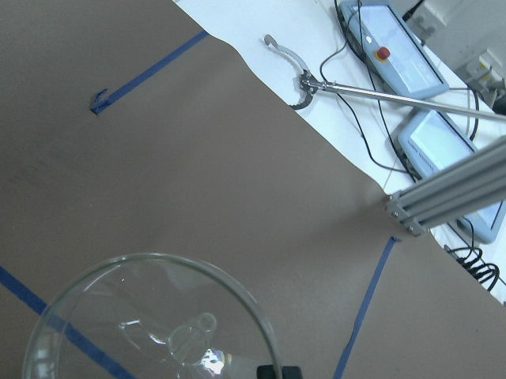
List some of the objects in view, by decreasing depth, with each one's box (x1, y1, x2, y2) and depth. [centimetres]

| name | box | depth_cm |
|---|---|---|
| metal clamp | [264, 35, 506, 122] | 75.0 |
| aluminum profile bar | [387, 137, 506, 235] | 44.8 |

